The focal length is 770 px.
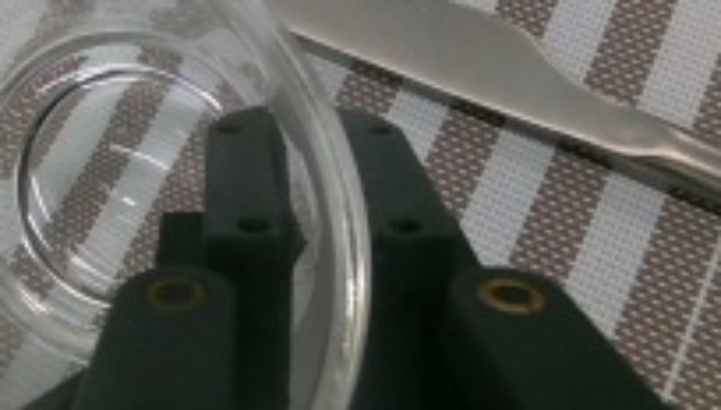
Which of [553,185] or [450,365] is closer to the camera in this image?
[450,365]

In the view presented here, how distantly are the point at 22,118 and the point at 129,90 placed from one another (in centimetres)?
2.4

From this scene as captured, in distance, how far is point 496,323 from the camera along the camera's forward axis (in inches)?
2.85

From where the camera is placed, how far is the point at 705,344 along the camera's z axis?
159mm

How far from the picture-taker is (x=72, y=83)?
0.155 metres

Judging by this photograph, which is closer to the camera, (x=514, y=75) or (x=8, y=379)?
(x=8, y=379)

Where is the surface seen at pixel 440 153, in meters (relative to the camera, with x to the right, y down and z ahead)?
(0.016, -0.011, 0.164)

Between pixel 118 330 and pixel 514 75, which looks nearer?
pixel 118 330

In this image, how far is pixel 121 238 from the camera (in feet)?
0.490

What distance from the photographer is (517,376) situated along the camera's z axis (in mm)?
66

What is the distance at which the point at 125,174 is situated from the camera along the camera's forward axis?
153mm

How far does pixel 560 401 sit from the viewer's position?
0.207 ft

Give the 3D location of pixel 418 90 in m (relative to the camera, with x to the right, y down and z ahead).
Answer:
(0.012, -0.025, 0.167)

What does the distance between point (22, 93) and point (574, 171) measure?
0.116 metres

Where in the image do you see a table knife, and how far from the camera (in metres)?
[584, 100], 0.166 metres

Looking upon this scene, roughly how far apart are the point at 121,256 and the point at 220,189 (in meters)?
0.071

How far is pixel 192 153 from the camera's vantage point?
0.152 m
